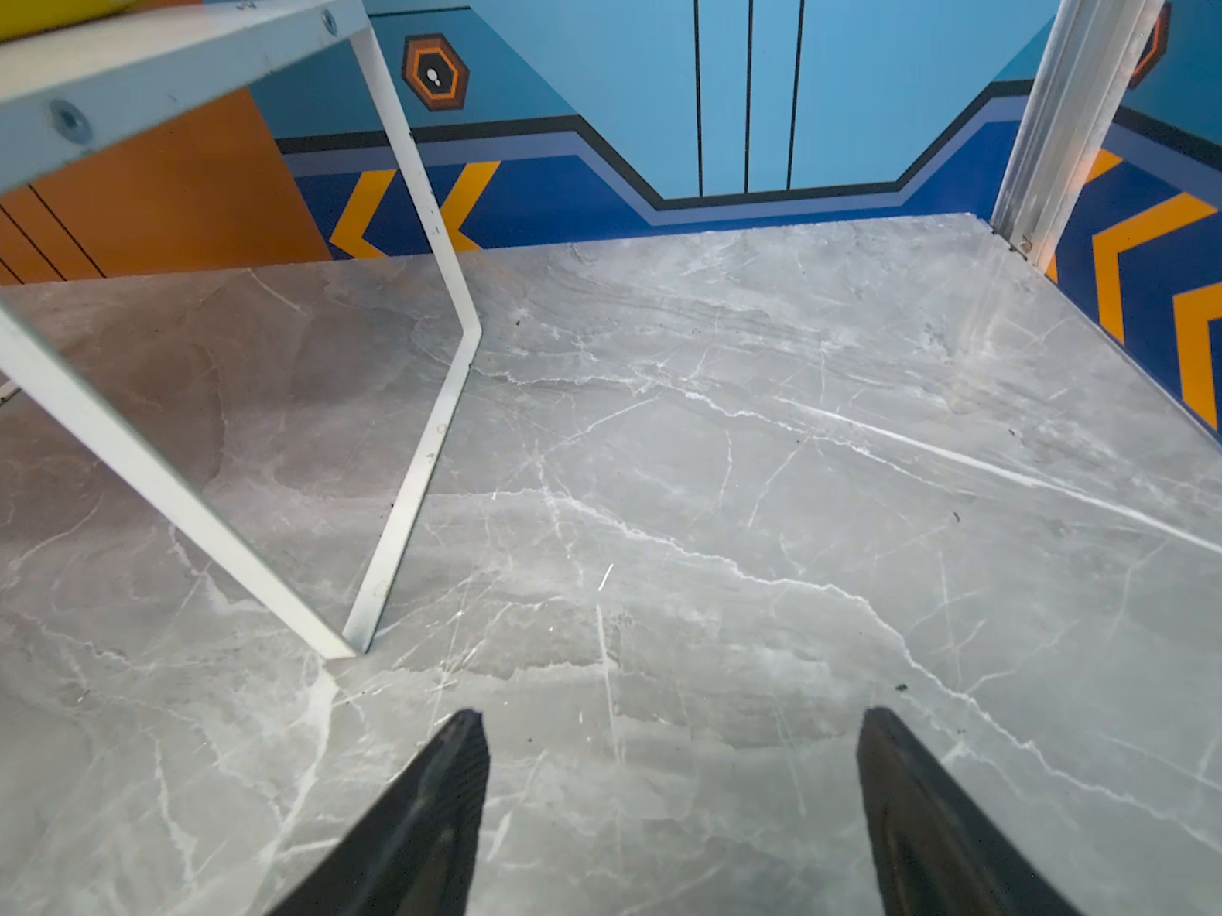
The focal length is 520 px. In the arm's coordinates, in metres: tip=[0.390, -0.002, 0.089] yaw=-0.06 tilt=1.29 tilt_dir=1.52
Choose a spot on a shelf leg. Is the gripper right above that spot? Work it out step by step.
Shelf leg: pixel (76, 395)
Spot straight below the gripper: (699, 847)
Gap right in the image ~ -0.127 m
Gap up in the image ~ 0.049 m
Image right, in the arm's axes = (cos(yaw), sin(yaw)) = (cos(-0.06), sin(-0.06)) = (0.998, -0.060)
Image up, in the arm's axes = (-sin(yaw), cos(yaw)) = (0.060, 0.998)
Move = gap right * image right + gap up * image up = -0.127 * (0.998, -0.060) + 0.049 * (0.060, 0.998) = (-0.124, 0.057) m
Goal = tip + move = (0.390, -0.002) + (-0.124, 0.057) = (0.266, 0.055) m
Distance to move = sqrt((-0.124)**2 + 0.057**2) = 0.136 m
Lined up (within 0.02 m)? 0.136 >= 0.02, so no
